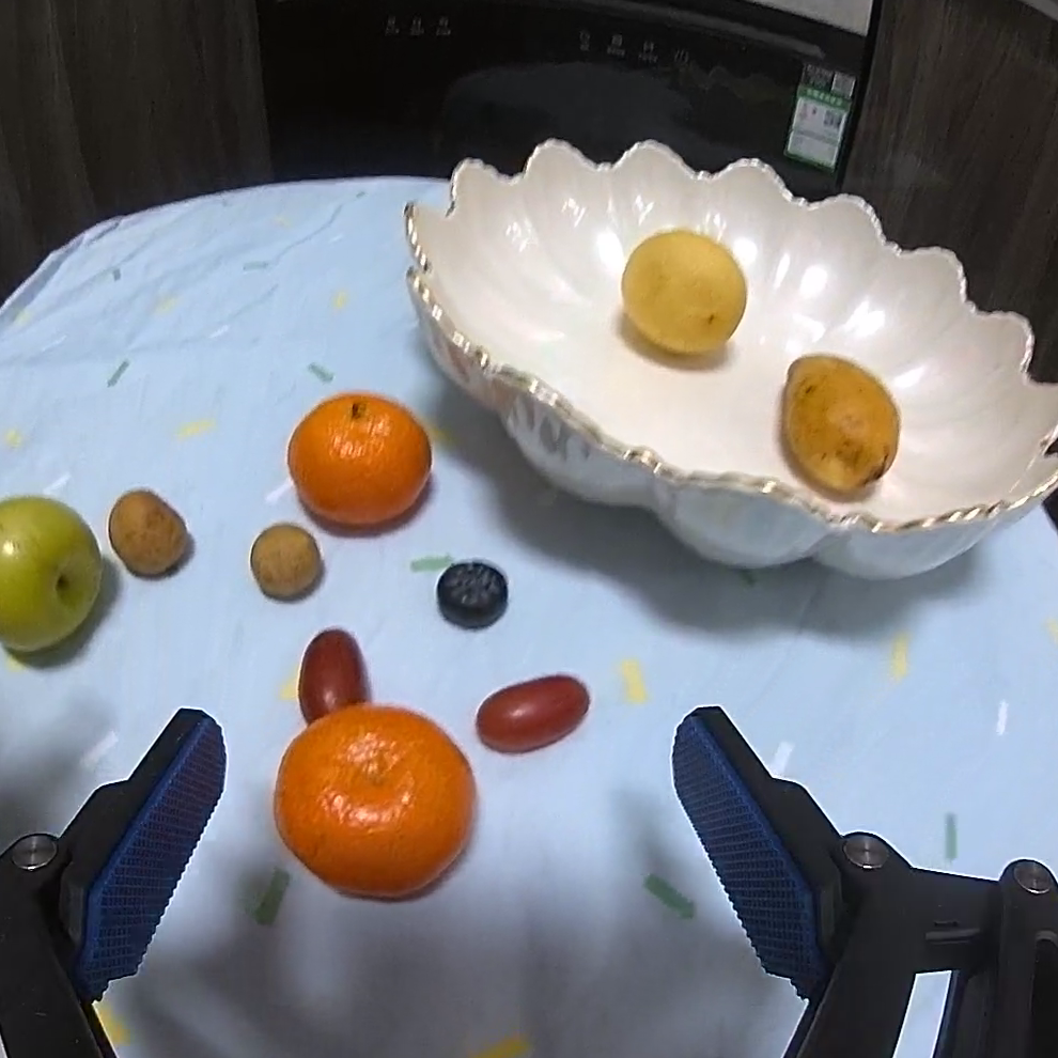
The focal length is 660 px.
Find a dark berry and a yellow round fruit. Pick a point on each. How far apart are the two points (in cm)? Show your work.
Dark berry: pixel (472, 592), depth ≈ 19.1 cm
Yellow round fruit: pixel (684, 291), depth ≈ 23.9 cm
Offset across the image ≈ 14.4 cm
Depth offset = 23.9 − 19.1 = 4.8 cm
Total distance = √(offset across the image² + depth offset²) = √(14.4² + 4.8²) = 15.2 cm
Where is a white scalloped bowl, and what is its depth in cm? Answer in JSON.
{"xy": [652, 482], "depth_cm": 16.0}
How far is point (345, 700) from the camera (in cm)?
16.3
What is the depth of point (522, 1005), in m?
0.122
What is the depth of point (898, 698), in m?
0.171
